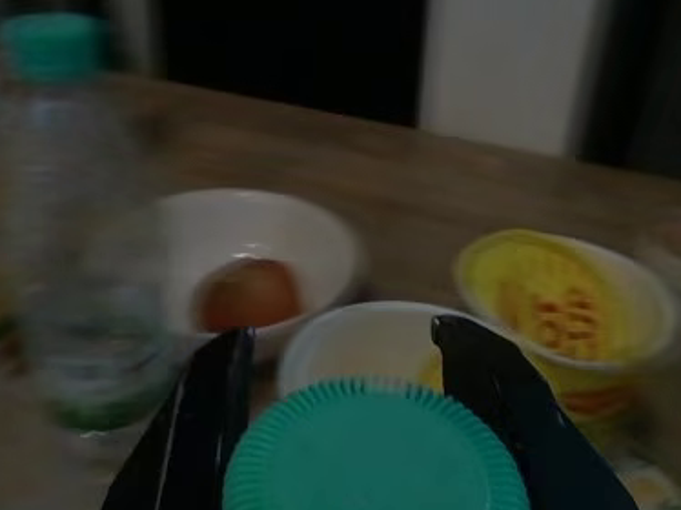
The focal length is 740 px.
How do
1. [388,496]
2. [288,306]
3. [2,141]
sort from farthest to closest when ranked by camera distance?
[288,306]
[2,141]
[388,496]

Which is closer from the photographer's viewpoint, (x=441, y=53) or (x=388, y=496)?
(x=388, y=496)

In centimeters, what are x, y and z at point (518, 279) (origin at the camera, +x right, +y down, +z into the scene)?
(8.2, 1.1, 35.1)

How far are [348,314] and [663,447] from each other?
205 millimetres

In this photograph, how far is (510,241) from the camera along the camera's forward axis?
0.358 m

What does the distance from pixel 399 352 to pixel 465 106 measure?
0.463m

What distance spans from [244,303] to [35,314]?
0.171 m

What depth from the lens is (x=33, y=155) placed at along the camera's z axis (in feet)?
0.766

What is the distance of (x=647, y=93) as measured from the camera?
0.729m

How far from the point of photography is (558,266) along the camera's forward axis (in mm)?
360

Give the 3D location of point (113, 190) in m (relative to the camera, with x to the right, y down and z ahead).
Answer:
(-0.080, -0.023, 0.254)

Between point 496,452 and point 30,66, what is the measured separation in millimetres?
201

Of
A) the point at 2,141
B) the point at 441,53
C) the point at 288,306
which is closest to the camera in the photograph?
the point at 2,141

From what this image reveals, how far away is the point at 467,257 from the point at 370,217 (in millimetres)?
228

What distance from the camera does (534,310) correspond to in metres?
0.347

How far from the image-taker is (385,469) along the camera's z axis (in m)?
0.070

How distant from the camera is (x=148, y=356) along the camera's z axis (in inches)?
12.12

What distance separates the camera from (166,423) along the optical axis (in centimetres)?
7.8

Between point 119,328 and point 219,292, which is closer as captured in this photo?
point 119,328

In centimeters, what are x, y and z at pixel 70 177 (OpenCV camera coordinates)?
(-9.1, -2.6, 24.0)

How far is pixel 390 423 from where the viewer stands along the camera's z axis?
0.075 m

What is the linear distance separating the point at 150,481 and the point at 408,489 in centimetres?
2.5
